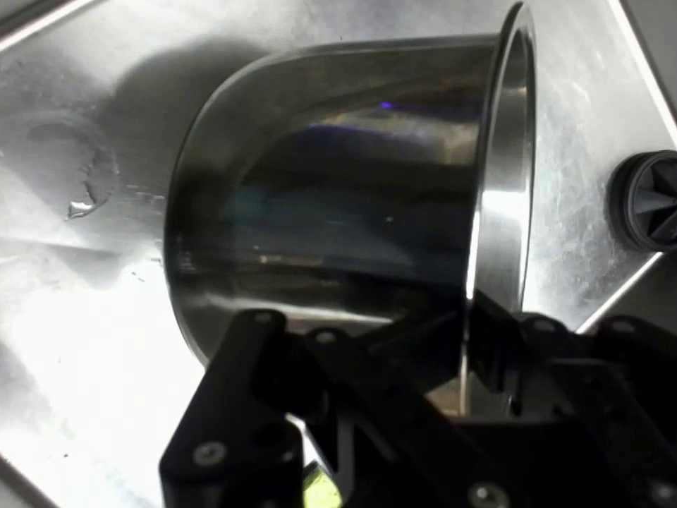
the point at 481,466 compared to the point at 361,28, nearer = the point at 481,466
depth gap the drain @ 660,201 vs the point at 116,451 = 8.5 centimeters
the silver pot @ 338,190 camera range = 14.8 centimeters
